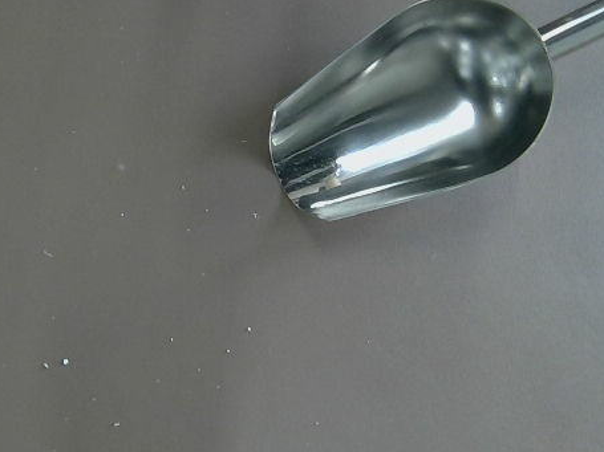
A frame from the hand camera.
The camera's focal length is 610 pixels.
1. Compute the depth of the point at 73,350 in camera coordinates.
33.2 cm from the camera.
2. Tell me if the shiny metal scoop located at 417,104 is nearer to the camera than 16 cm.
No
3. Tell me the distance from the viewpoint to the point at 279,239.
34.2 cm or so.
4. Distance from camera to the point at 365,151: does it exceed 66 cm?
No
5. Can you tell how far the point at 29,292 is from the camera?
Maybe 33.4 cm.
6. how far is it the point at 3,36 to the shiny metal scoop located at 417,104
Close to 24.3 cm.
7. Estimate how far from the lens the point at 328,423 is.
It's about 33.3 cm away.
